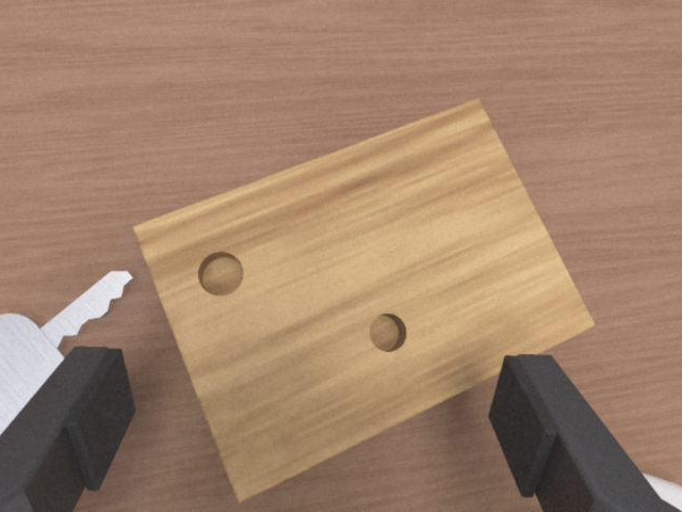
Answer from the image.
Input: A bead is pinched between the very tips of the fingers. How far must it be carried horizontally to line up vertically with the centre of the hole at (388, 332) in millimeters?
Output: 24 millimeters.
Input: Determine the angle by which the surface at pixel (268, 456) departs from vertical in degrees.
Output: 90 degrees.
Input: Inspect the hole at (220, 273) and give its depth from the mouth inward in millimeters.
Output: 8 millimeters.
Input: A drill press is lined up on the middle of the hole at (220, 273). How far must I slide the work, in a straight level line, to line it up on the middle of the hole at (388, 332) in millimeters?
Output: 45 millimeters.
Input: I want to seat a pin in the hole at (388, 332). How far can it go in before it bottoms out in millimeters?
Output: 8 millimeters.
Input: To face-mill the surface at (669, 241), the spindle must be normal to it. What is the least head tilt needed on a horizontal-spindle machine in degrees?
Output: 90 degrees.
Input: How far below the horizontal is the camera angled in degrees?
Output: 76 degrees.
